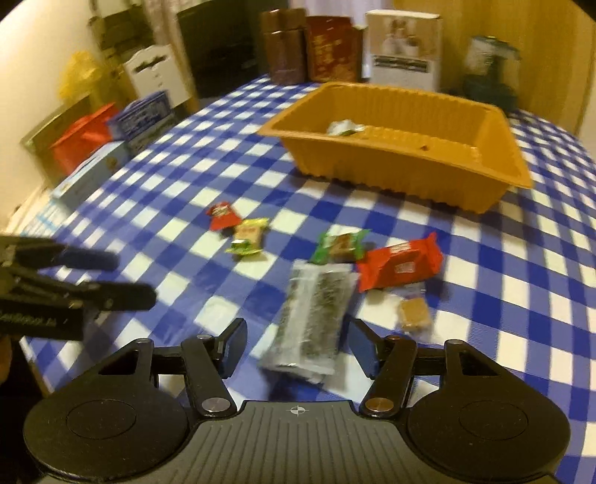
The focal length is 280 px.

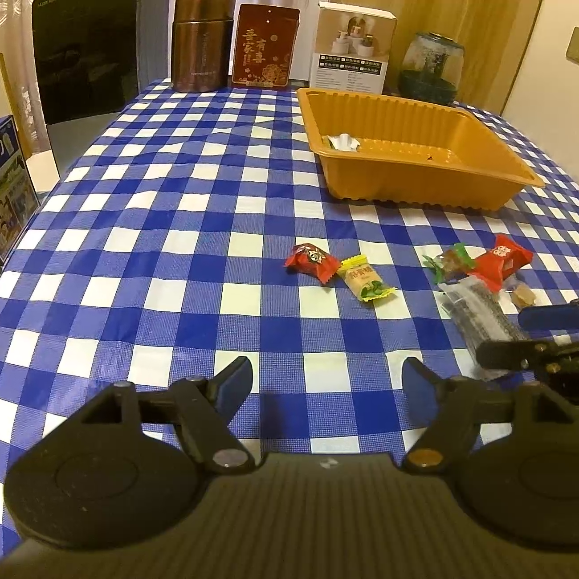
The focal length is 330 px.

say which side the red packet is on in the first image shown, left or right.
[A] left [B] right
[B] right

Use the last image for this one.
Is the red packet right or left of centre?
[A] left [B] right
[B] right

